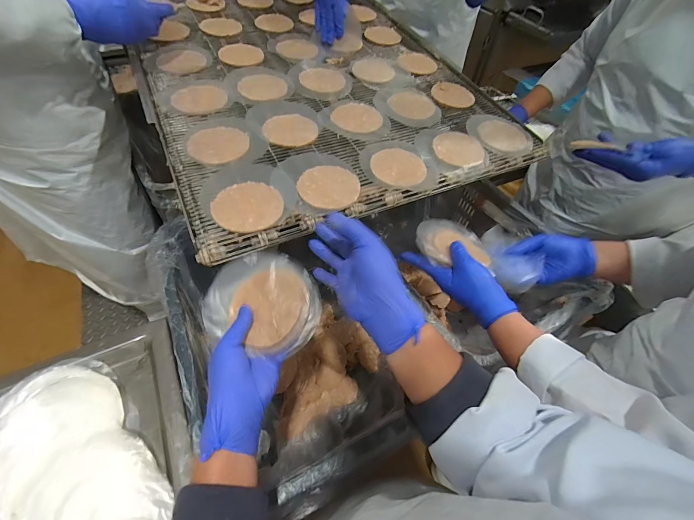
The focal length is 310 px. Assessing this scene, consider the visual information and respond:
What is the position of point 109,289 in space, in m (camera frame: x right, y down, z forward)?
(-0.658, 0.081, 0.872)

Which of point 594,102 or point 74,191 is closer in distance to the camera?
point 74,191

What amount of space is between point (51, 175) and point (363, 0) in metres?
0.883

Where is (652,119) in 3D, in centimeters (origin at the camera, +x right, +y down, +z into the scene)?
(58.6, -27.0, 60.4)

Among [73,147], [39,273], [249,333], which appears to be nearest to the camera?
[249,333]

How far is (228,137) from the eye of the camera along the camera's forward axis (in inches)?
18.95

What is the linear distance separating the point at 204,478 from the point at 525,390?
30.2 centimetres

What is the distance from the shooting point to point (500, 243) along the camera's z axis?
54.0 cm

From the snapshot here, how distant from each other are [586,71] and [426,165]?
653mm

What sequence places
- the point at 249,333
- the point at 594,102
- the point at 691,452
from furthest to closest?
the point at 594,102 → the point at 249,333 → the point at 691,452

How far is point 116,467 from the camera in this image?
375 millimetres

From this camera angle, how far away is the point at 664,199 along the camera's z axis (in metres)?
0.677

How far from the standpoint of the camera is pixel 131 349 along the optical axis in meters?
0.489

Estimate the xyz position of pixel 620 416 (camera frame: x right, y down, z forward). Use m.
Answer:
(0.244, 0.140, 0.280)

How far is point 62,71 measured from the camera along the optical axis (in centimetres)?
54.3

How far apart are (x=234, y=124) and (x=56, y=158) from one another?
14.07 inches

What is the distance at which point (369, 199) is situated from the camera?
458 mm

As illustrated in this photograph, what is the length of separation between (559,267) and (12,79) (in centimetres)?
90.7

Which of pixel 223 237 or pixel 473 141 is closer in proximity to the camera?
pixel 223 237

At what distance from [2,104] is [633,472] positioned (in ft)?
2.838

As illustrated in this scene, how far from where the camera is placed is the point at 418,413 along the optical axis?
1.005ft

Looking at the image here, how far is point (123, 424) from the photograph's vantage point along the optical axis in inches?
16.85

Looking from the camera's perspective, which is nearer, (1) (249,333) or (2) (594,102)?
(1) (249,333)
